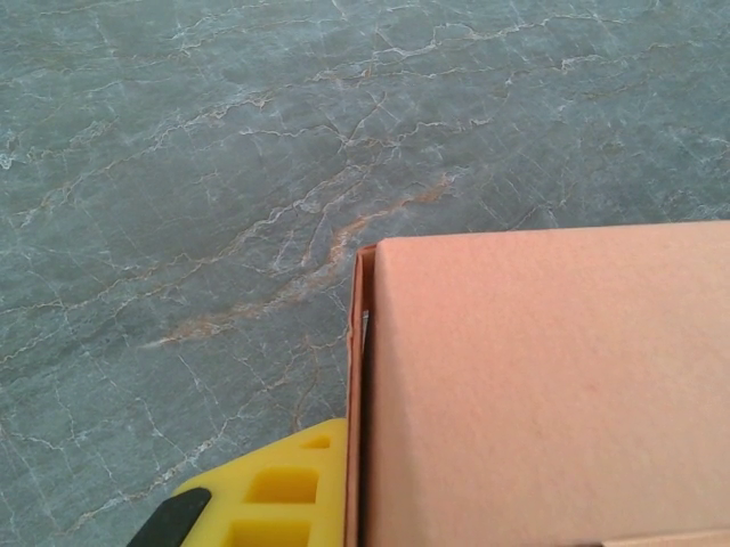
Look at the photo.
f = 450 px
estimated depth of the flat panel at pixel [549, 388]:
5 cm.
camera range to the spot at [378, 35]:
29 cm.
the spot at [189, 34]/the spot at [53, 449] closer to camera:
The spot at [53, 449].
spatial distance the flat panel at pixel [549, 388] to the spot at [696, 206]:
31 cm.
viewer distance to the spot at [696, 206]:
28 cm.
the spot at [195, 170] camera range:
23 cm.
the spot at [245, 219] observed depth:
22 cm.
